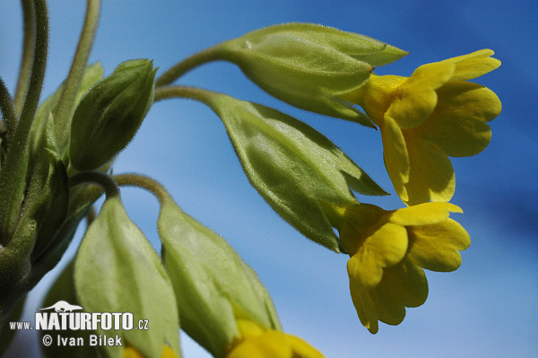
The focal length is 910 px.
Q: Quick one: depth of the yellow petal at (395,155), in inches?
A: Roughly 2.4 in.
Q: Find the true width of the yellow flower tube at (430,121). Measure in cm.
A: Close to 1.2 cm.
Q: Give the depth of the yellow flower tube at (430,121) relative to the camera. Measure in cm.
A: Maybe 6.5 cm.
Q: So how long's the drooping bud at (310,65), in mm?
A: Maybe 14 mm.
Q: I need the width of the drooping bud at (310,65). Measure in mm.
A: About 6 mm across.
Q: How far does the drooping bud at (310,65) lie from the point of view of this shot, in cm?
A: Close to 6.6 cm.
